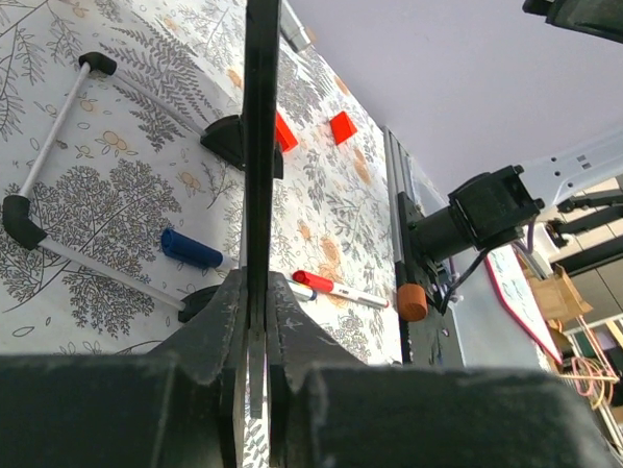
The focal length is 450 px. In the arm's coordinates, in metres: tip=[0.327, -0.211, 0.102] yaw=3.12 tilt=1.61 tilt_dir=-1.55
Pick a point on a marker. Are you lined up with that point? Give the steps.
Marker: at (325, 286)
Going straight down, the gripper lands at: (106, 372)
Gap right in the picture: about 0.163 m
Gap up in the picture: about 0.128 m
Picture right, in the arm's axes = (cos(yaw), sin(yaw)) = (cos(3.12), sin(3.12)) = (-1.000, 0.022)
Picture up, in the arm's axes = (-sin(yaw), cos(yaw)) = (-0.022, -1.000)
Move = gap right * picture right + gap up * picture up = 0.163 * (-1.000, 0.022) + 0.128 * (-0.022, -1.000) = (-0.166, -0.124) m
New position = tip + move = (0.327, -0.211) + (-0.166, -0.124) = (0.161, -0.335) m
Length of the move = sqrt((-0.166)^2 + (-0.124)^2) = 0.207 m
Lined up (within 0.02 m)? 0.207 >= 0.02, so no
